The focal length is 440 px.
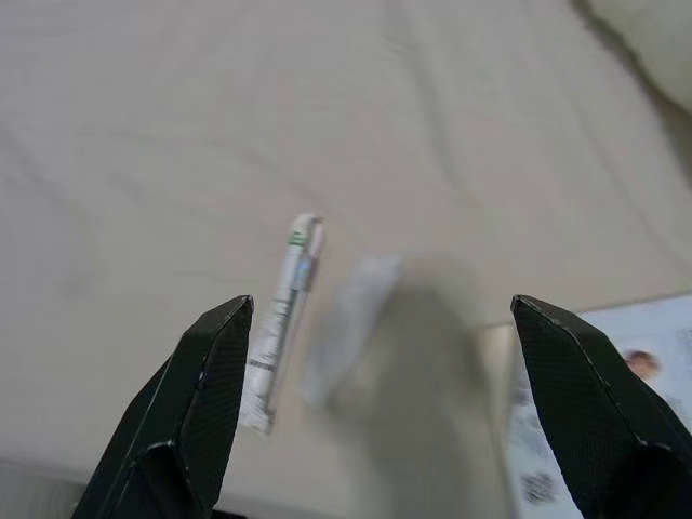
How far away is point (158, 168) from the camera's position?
0.36 meters

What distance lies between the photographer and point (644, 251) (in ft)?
0.90

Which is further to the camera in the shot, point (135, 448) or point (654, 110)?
point (654, 110)

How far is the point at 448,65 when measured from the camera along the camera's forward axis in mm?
344

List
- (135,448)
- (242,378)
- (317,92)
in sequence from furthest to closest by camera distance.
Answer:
1. (317,92)
2. (242,378)
3. (135,448)

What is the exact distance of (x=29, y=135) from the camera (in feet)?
1.28

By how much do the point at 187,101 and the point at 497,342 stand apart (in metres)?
0.31

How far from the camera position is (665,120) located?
0.30 m

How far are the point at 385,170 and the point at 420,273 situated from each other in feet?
0.27

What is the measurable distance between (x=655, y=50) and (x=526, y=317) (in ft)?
0.87

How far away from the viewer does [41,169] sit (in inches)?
14.78

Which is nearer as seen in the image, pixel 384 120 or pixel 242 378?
pixel 242 378

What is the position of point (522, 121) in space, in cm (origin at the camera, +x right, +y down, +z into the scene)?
(12.8, -9.5, 31.8)

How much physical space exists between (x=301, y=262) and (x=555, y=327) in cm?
22.7

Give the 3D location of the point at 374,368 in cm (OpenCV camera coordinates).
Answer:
(1.8, 7.3, 27.7)

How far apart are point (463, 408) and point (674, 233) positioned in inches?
6.84

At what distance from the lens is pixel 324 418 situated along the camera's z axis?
27.2cm

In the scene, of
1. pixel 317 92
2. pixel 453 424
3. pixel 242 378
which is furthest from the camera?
pixel 317 92

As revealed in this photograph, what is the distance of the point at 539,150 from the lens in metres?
0.31

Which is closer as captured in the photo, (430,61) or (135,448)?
(135,448)

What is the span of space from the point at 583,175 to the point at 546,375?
248 millimetres

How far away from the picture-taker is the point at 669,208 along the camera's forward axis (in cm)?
28.1

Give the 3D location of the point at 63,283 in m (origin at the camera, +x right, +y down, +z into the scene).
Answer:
(-0.219, 0.024, 0.336)
